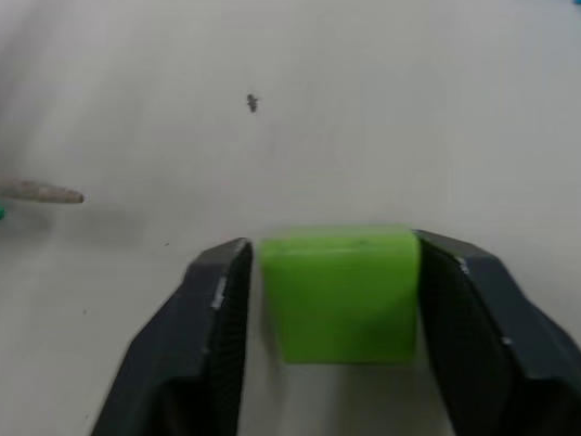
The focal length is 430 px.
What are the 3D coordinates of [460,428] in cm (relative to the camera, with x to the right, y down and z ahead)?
(2.9, 3.6, 7.1)

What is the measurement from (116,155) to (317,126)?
64 mm

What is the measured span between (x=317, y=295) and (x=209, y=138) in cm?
6.7

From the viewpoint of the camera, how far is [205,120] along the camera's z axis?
0.437 feet

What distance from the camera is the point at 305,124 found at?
12.5 cm

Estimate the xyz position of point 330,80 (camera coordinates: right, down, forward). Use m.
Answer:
(0.012, -0.042, 0.130)

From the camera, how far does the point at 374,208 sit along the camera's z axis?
0.354 feet

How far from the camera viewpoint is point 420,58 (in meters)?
0.13

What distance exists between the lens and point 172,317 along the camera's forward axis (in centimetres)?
6.6

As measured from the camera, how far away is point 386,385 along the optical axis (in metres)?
0.09

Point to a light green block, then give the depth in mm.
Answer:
(341,290), 84 mm

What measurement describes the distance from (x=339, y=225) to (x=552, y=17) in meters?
0.09

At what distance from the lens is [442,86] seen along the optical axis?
0.12 meters

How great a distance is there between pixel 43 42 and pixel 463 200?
0.539ft

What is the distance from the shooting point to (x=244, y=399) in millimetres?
96

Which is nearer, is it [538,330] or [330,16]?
[538,330]

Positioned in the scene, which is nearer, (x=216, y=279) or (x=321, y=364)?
(x=216, y=279)
